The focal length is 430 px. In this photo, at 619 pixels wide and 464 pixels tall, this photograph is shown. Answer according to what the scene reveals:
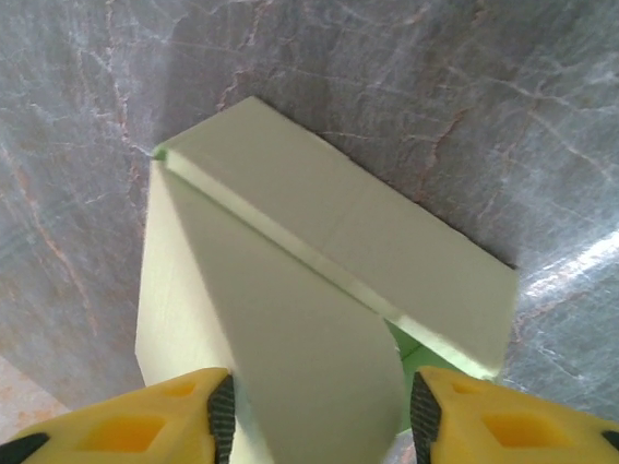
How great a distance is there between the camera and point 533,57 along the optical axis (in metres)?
0.094

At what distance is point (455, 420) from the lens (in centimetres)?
6.7

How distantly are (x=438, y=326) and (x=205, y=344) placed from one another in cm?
5.8

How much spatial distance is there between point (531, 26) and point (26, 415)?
2.697 feet

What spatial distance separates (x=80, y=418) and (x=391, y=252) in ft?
0.258

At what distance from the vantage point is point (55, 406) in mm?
688

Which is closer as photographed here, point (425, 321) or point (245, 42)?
point (425, 321)

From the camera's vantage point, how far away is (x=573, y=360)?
0.139 meters

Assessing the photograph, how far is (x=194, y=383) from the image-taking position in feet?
0.268

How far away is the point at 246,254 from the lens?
0.348 feet

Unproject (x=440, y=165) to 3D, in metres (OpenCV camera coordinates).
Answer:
(0.038, -0.019, 0.121)

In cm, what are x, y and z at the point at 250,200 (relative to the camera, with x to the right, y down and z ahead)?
(-1.5, -0.8, 10.9)

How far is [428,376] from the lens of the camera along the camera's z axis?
0.084 meters

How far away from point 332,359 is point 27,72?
18.8cm

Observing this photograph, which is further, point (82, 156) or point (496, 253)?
point (82, 156)

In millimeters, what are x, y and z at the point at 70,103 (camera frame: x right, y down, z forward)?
(-105, -57, 188)

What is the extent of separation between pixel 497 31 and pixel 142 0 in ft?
0.359

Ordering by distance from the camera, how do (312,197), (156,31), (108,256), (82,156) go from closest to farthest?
(312,197), (156,31), (82,156), (108,256)

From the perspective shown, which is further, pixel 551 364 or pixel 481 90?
pixel 551 364

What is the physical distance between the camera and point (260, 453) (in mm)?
88

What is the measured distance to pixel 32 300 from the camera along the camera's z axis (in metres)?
0.393

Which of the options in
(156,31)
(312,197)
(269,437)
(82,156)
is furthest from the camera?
(82,156)
